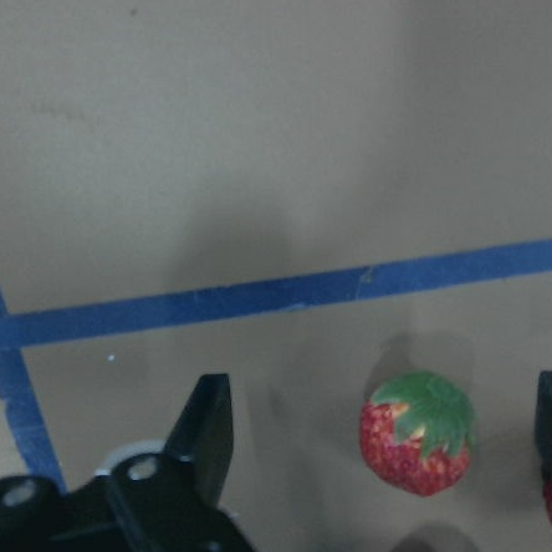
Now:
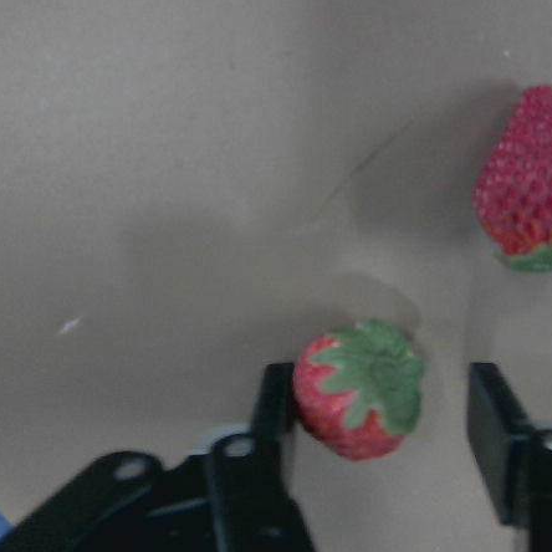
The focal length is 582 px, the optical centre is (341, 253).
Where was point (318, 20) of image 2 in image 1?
[468, 366]
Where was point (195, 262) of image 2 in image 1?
[334, 496]
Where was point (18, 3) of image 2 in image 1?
[284, 327]
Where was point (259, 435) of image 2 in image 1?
on the gripper
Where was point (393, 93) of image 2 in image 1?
[503, 414]
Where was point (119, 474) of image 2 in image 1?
on the gripper
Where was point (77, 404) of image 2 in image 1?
out of view
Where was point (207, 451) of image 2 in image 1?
on the gripper
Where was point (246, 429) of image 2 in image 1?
on the gripper
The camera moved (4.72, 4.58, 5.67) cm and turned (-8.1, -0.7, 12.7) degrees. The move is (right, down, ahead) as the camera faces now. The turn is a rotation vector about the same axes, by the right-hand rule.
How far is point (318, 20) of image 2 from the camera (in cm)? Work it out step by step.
In image 1: (468, 366)
Lens distortion: small
Without the rotation = (468, 366) rotated by (8.1, 0.7, -12.7) degrees = (486, 252)
Disparity in y = 252 − 20 = 232 px
Pixels from centre = 252 − 253 = -1 px
Depth = (focal length × move down − pixels from centre × move ahead) ÷ disparity = (582 × 4.58 − (-1) × 5.67) ÷ 232 = (2665.56 − (-5.67)) ÷ 232 = 2671.23 ÷ 232 = 11.5 cm
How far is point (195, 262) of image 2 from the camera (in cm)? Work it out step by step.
In image 1: (334, 496)
Lens distortion: small
Without the rotation = (334, 496) rotated by (8.1, 0.7, -12.7) degrees = (384, 400)
Disparity in x = 384 − 195 = 189 px
Pixels from centre = 384 − 341 = 43 px
Depth = (focal length × move right − pixels from centre × move ahead) ÷ disparity = (582 × 4.72 − 43 × 5.67) ÷ 189 = (2747.04 − 243.81) ÷ 189 = 2503.23 ÷ 189 = 13.2 cm
